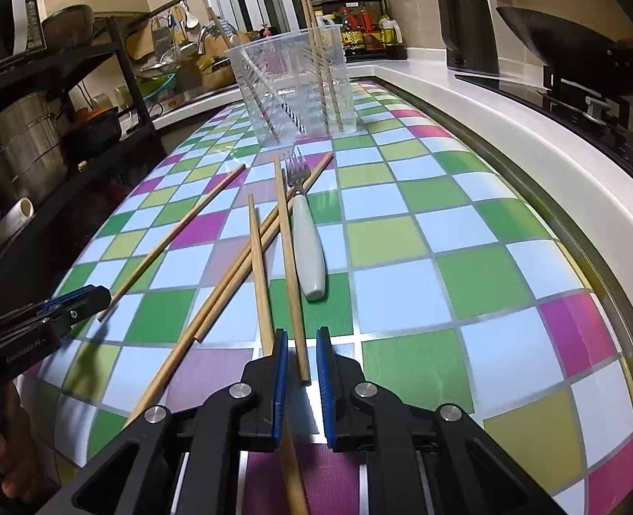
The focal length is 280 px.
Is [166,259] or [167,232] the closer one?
[166,259]

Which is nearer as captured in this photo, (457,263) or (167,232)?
(457,263)

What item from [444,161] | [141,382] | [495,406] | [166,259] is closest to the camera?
[495,406]

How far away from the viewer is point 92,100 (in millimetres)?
789

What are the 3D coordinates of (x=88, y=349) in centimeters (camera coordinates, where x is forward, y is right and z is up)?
(14.6, -16.9, -6.7)

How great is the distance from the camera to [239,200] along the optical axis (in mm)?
258

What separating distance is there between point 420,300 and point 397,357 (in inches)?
1.40

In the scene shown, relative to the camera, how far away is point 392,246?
0.172 metres

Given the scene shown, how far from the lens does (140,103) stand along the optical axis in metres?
0.734

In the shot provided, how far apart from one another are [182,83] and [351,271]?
61.76 inches

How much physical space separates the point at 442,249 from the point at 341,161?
16.2cm

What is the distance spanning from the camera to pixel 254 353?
13.2 cm

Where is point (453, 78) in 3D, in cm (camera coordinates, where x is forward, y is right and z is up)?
(40.9, 27.0, 34.8)

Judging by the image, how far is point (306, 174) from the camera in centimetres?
25.5

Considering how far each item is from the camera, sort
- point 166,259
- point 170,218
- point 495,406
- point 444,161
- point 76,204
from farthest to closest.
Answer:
point 76,204 > point 170,218 > point 444,161 > point 166,259 > point 495,406

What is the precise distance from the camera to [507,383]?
3.65 inches

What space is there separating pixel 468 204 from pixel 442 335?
0.382 ft

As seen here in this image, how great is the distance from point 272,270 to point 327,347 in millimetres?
83

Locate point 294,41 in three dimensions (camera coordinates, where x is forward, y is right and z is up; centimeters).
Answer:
(26.7, -2.2, 26.9)

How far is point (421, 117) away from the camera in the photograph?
0.355m

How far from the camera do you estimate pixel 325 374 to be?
3.49 inches

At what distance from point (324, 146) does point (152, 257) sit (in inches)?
9.26
